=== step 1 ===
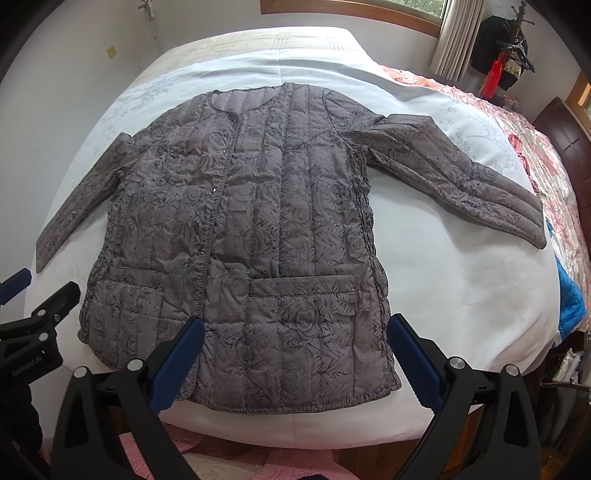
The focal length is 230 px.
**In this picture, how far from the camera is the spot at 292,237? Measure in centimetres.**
25.6 centimeters

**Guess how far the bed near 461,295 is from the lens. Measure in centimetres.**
24.7 centimeters

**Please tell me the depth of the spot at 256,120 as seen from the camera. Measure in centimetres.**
34.9 centimeters

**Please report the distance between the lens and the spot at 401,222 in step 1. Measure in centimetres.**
28.2 centimeters

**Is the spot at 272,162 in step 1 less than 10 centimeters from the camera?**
no

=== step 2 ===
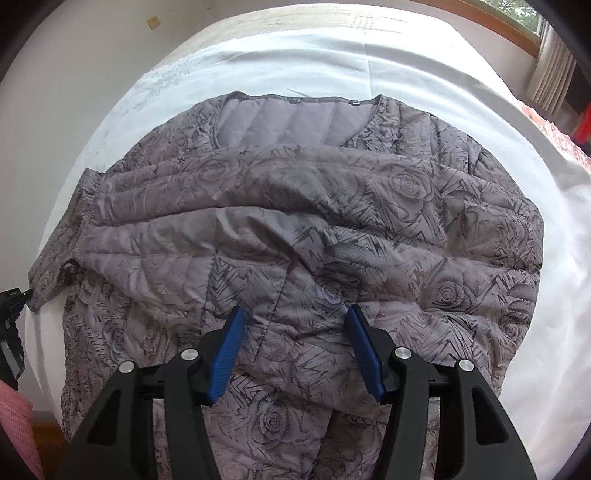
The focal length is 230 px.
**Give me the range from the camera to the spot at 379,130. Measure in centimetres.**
16.0 centimeters

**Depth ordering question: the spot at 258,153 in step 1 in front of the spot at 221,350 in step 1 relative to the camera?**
no

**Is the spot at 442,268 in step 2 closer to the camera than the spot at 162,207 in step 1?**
yes

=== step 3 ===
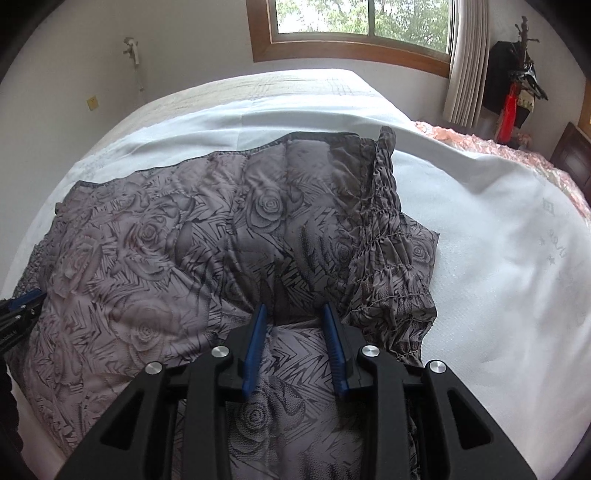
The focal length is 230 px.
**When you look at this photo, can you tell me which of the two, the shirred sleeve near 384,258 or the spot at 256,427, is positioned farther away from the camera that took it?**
the shirred sleeve near 384,258

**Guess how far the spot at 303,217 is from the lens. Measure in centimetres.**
13.6 centimeters

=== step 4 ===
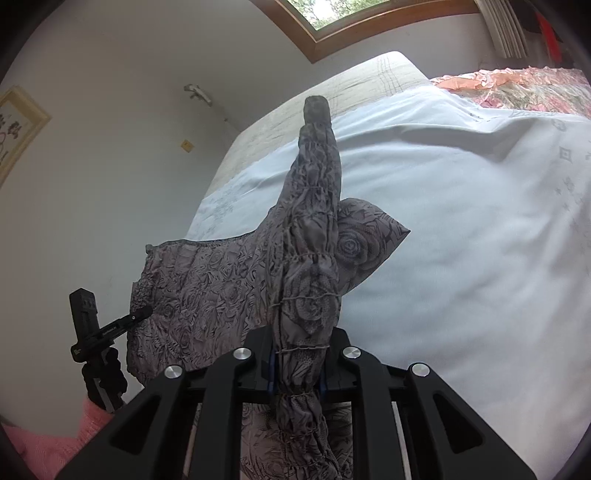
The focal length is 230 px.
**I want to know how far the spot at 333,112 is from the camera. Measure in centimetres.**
56.1 centimeters

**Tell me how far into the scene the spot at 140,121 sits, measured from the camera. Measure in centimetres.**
112.1 centimeters

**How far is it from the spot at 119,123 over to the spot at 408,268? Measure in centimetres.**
176.6 centimeters

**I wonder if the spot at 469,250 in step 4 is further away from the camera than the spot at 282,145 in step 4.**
no

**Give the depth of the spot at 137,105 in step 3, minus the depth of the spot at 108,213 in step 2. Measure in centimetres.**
88.6 centimeters

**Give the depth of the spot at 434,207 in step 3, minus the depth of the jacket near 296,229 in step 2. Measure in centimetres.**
6.8 centimeters

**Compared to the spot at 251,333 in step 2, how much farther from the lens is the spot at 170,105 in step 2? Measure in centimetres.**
15.2 centimeters

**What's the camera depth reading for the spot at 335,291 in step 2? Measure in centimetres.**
12.0 centimeters

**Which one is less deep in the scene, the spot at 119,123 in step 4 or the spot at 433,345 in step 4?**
the spot at 433,345 in step 4

